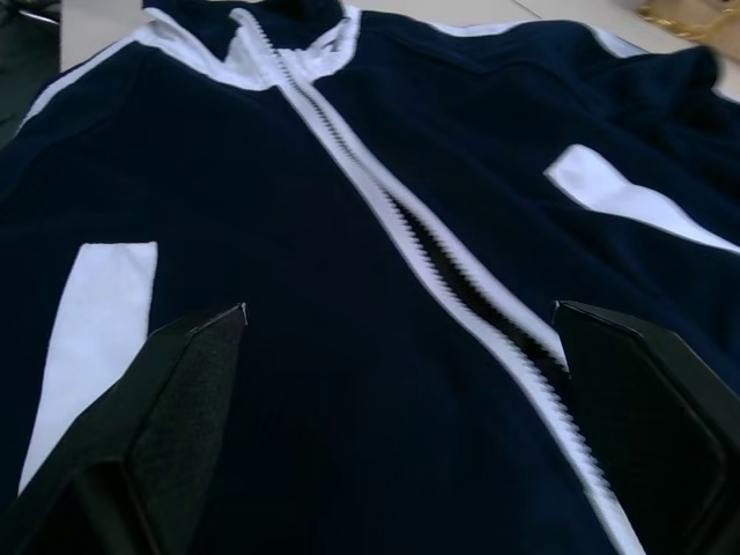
Q1. At what distance from the camera does the spot at (445, 176) appear? Reply in plain English.
A1. 20.8 centimeters or so.

Q2. Of the zipper seen at (461, 278) and the spot at (102, 368), which has the smaller depth? Reply in plain English.
A2. Should be the spot at (102, 368).

Q3. What's the range from the camera to the spot at (552, 229)? Reply in plain English.
A3. About 19.0 centimeters.

Q4. Compare the depth of the spot at (664, 81) and the spot at (716, 479); which is closer to the camera? Reply in plain English.
A4. The nearer one is the spot at (716, 479).

